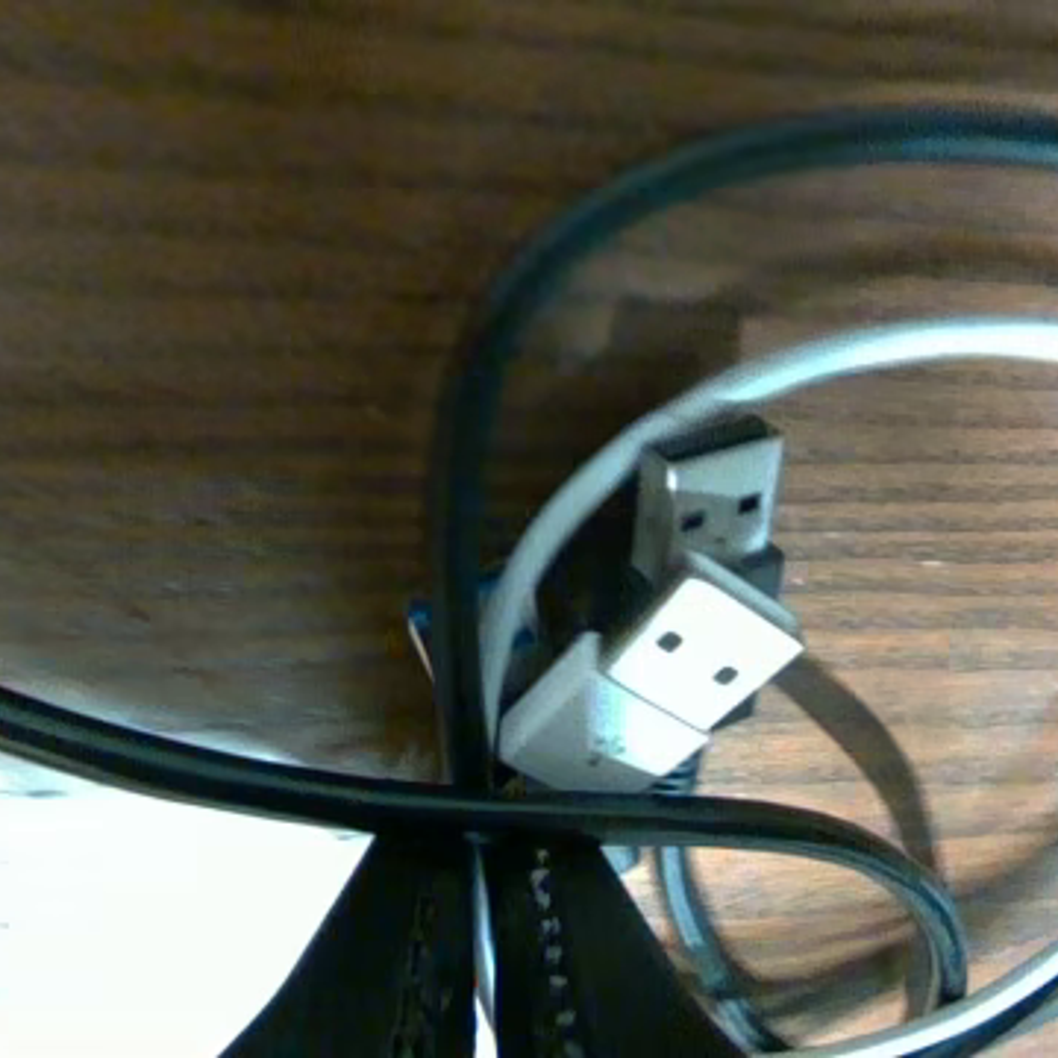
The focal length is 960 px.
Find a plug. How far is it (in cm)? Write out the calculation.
Pixel: (709, 468)
Endpoints: (639, 512), (777, 481)
Size in the image = √((777 - 639)² + (512 - 481)²) = 141 px
True size ≈ 1.2 cm
Distance from the camera = focal length · true size / size in the image = 960 · 1.2 / 141 = 8.2 cm
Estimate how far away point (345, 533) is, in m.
0.086
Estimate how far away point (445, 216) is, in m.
0.075
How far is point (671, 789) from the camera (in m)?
0.101
